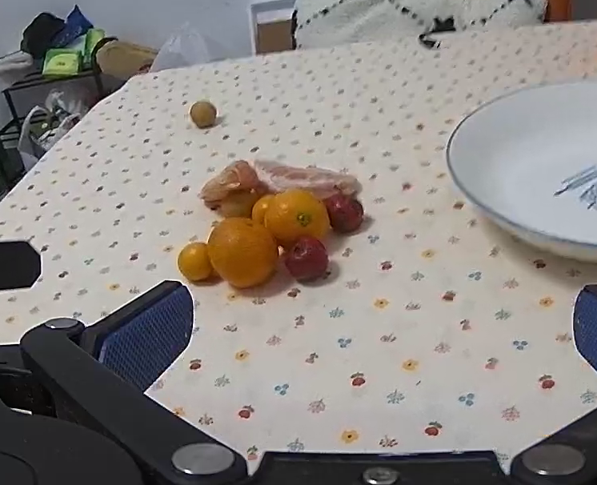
> Which is closer: the spot at 215,378, the spot at 200,0?
The spot at 215,378 is closest.
> How far is the spot at 215,378 located from the spot at 200,0? [cm]
183.6 cm or so.
> depth of the spot at 569,301
[cm]
29.2 cm from the camera.
> camera to the spot at 56,118 distance pls
[cm]
The camera is 189.4 cm from the spot at 56,118.
> Using depth, how far is the spot at 58,342 from the spot at 587,265? [cm]
Around 29.6 cm, point to point.
